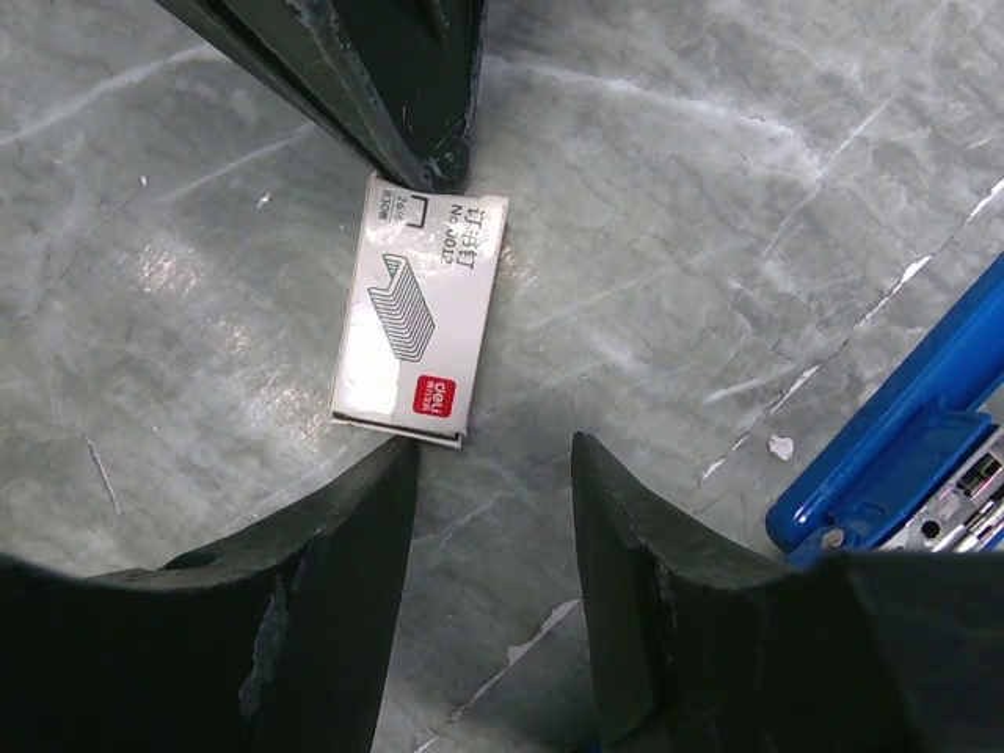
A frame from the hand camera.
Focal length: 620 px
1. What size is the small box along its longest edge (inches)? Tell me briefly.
Judging from the image, the small box is about 2.2in long.
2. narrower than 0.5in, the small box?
No.
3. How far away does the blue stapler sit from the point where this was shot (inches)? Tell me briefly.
The depth of the blue stapler is 5.1in.
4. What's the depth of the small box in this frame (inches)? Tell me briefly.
The depth of the small box is 5.7in.
